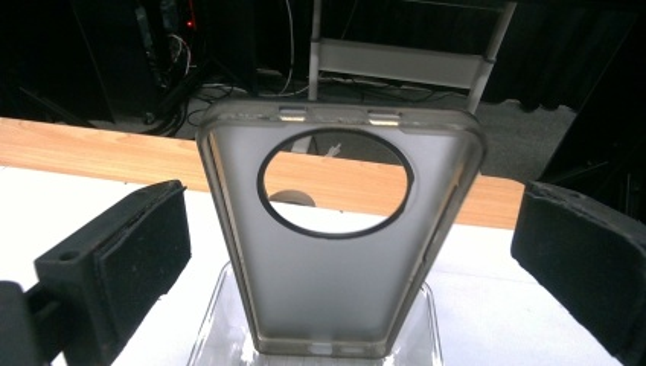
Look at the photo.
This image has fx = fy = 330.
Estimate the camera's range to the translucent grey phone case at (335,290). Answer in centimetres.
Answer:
15.5 cm
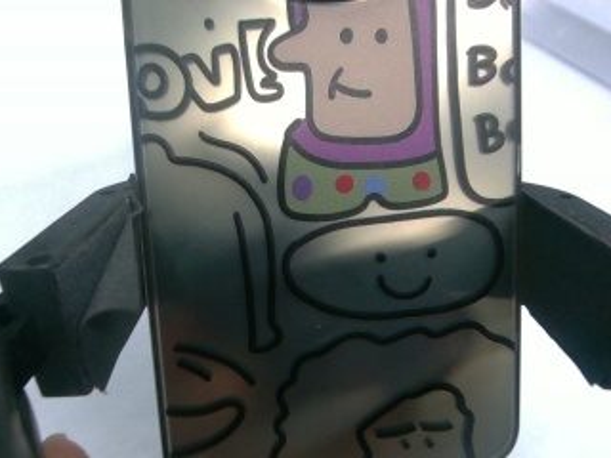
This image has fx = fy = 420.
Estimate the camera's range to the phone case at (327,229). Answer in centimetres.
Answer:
8.0 cm
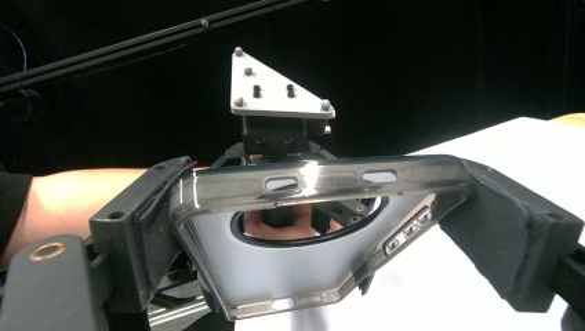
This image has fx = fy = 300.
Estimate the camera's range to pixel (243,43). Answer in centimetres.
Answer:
101.6 cm
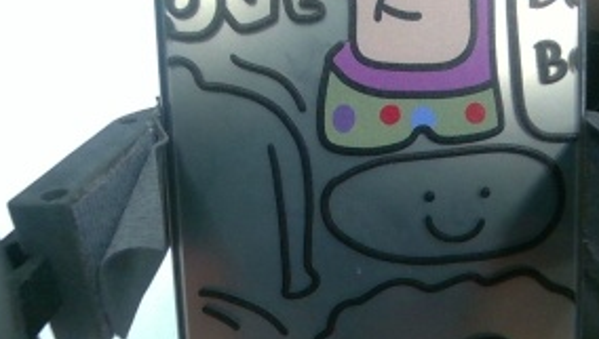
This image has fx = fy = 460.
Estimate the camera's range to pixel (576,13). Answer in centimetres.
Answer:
7.7 cm
